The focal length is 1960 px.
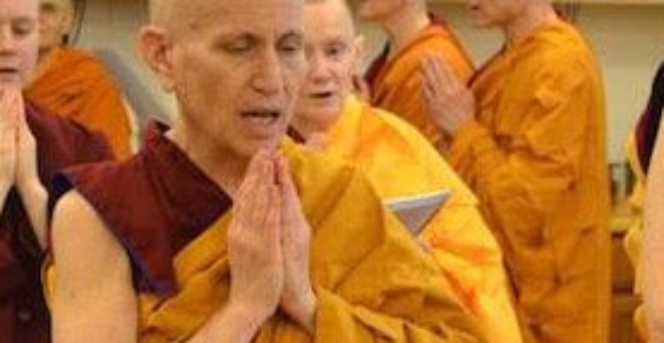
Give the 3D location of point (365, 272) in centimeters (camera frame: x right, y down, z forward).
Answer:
(4, 11, 210)

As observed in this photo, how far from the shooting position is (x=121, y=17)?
6.00 meters

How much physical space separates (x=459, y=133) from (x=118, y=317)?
101 inches

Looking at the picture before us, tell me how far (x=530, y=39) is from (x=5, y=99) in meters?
1.89

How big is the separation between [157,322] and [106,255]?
3.3 inches

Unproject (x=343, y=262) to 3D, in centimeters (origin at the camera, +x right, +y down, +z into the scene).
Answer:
(1, 10, 209)

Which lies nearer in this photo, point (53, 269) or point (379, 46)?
point (53, 269)

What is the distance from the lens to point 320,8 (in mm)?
3138

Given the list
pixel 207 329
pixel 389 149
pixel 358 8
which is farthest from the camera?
pixel 358 8

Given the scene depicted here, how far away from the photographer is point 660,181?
2.17 m

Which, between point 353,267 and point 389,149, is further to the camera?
point 389,149

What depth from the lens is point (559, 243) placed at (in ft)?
14.9

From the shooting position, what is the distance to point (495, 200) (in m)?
4.47

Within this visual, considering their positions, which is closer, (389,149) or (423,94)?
(389,149)

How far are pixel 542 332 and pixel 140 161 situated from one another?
2.63 m

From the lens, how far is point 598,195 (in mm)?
4597

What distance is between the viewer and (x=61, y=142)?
10.1 ft

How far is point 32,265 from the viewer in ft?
9.90

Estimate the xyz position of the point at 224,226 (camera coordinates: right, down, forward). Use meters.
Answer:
(-0.11, 0.06, 2.01)

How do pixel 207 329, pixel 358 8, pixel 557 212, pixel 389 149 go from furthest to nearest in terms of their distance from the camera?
pixel 358 8
pixel 557 212
pixel 389 149
pixel 207 329

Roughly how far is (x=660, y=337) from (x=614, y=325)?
10.9 ft

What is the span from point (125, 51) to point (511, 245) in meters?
1.83

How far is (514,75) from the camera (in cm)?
460
